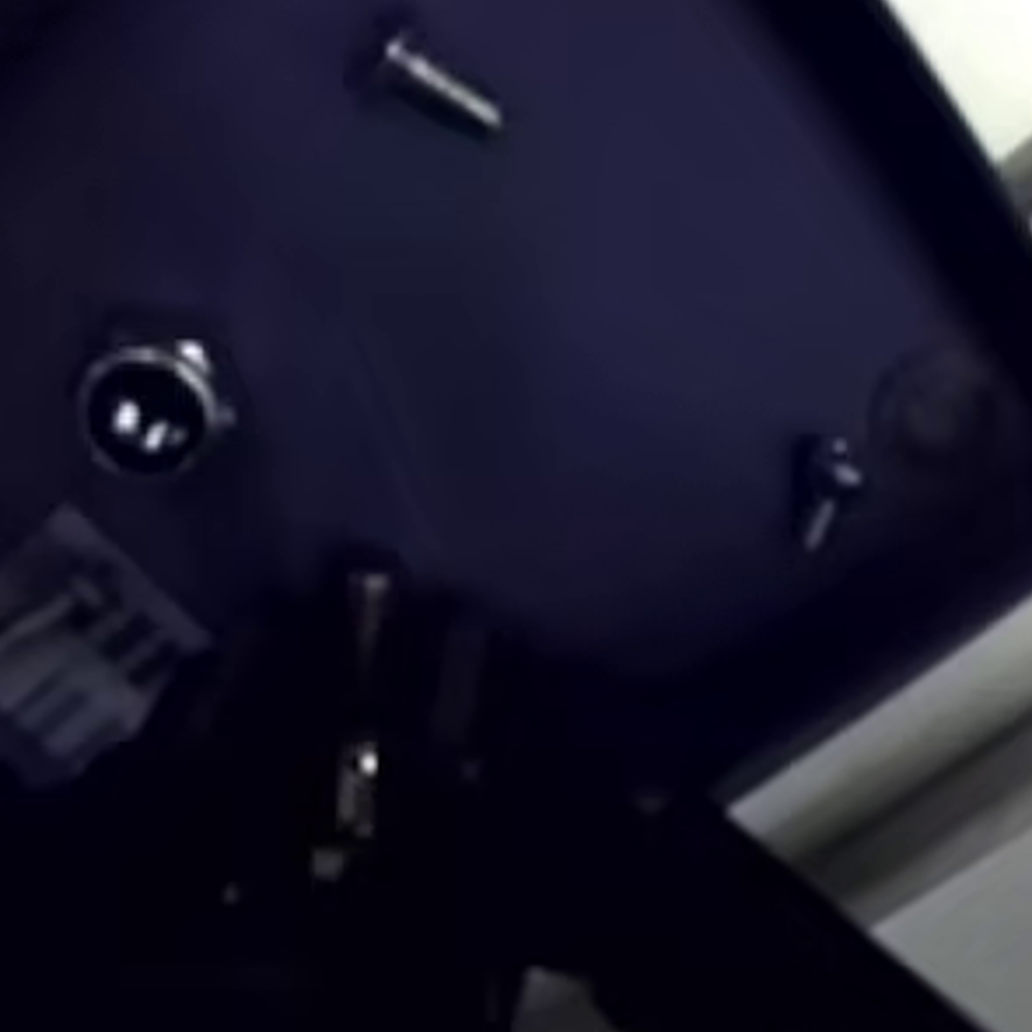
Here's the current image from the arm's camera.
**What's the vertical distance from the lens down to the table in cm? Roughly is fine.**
15

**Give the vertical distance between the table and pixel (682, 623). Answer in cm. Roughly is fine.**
0

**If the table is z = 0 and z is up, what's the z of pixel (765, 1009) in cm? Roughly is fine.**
8

